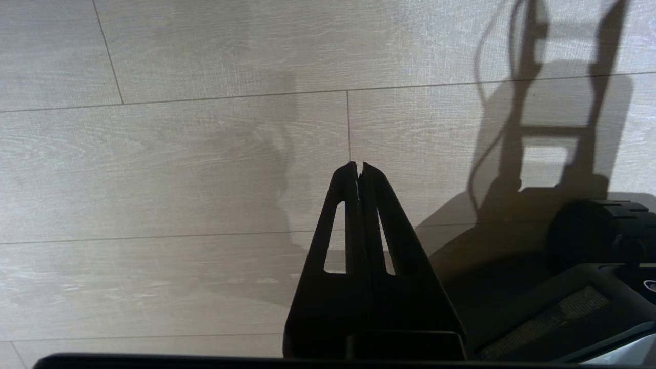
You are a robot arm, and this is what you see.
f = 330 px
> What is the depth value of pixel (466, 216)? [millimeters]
473
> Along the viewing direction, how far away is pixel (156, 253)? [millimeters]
512
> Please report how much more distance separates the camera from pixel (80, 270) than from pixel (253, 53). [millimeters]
132
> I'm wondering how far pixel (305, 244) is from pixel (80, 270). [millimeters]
369
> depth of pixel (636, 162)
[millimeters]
436
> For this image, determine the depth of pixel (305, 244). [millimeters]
497
